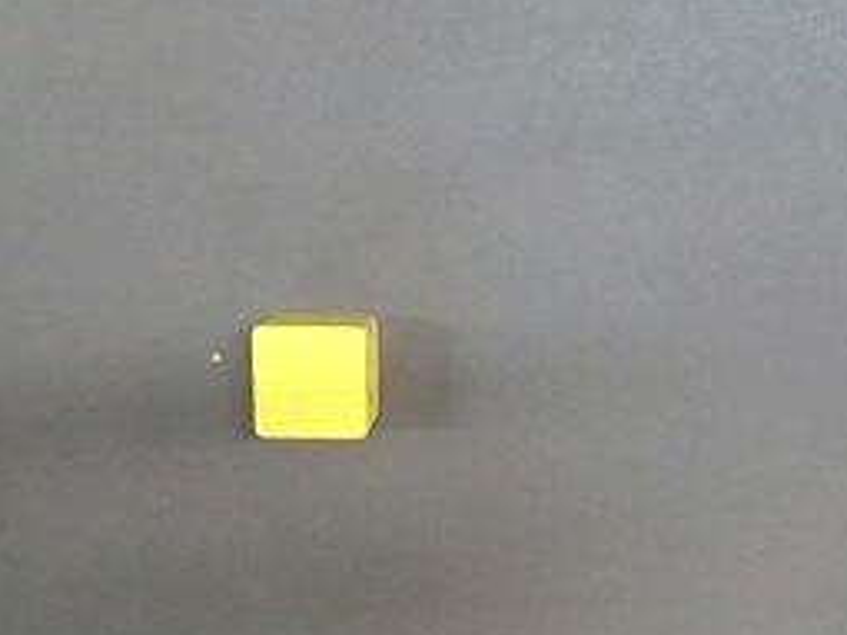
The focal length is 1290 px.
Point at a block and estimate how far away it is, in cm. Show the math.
Location: (317, 383)
Edges: (250, 379), (380, 379)
Size in pixels = 380 - 250 = 130 px
True size ≈ 5.5 cm
Distance = focal length · true size / size in pixels = 1290 · 5.5 / 130 = 54.6 cm
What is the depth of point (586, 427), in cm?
60.1
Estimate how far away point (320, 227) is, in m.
0.588
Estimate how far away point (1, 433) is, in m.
0.611
